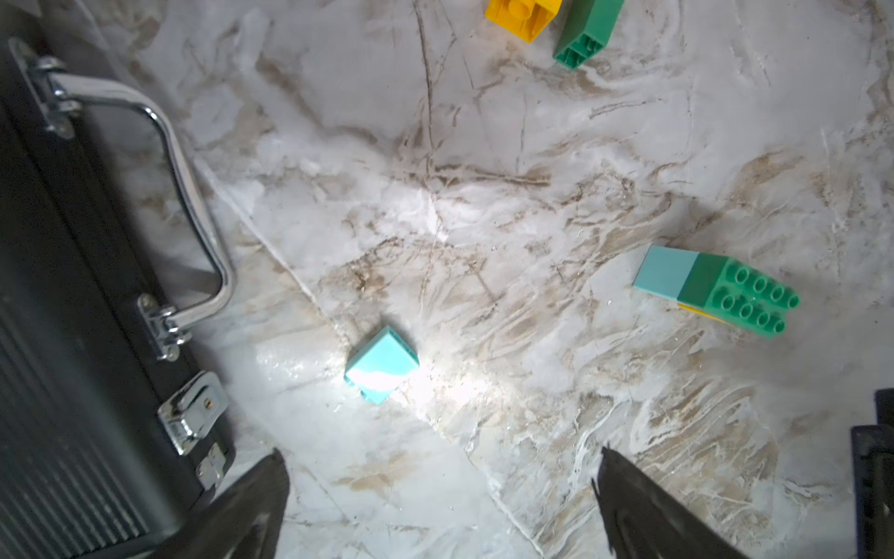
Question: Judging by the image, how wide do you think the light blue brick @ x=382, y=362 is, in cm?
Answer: 4.2

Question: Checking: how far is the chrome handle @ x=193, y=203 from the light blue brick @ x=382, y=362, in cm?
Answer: 13.8

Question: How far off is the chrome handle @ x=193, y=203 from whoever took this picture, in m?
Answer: 0.177

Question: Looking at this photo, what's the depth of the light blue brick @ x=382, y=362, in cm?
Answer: 20.4

